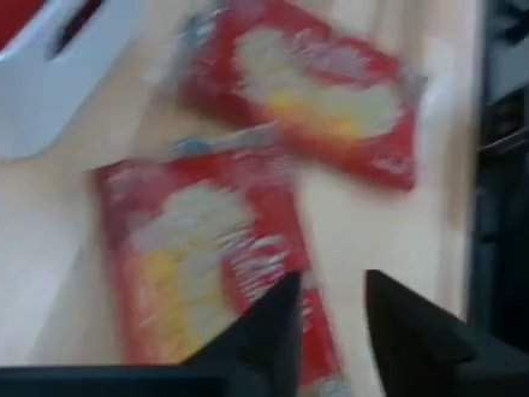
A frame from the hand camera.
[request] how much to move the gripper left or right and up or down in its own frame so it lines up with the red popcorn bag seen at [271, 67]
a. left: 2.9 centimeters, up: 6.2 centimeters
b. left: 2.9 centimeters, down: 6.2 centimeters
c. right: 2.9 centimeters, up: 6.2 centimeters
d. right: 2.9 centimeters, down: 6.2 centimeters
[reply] a
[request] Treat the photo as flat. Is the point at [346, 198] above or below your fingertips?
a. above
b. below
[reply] a
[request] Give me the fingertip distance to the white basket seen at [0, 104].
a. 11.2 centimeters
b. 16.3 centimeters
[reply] b
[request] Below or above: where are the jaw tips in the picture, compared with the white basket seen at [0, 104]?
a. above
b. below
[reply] b
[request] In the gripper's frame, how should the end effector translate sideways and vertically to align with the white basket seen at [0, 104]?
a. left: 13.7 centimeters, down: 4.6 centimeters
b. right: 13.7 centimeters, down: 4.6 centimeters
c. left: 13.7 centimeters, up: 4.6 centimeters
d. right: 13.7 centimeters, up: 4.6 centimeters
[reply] c
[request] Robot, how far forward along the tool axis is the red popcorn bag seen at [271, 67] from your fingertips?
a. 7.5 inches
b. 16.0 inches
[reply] a
